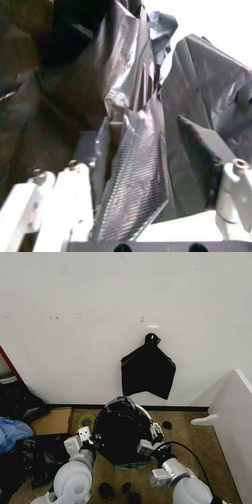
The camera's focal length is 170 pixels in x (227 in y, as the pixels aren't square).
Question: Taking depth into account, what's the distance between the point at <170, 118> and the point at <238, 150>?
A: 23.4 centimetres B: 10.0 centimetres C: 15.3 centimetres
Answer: C

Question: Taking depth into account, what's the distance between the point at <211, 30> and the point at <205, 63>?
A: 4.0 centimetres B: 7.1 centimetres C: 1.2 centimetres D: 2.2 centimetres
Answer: B

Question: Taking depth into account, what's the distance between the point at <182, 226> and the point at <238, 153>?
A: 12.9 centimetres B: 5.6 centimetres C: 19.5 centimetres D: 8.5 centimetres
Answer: C

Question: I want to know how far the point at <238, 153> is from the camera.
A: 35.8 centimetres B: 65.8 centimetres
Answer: A

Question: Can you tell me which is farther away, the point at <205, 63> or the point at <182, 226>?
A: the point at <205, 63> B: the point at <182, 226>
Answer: B

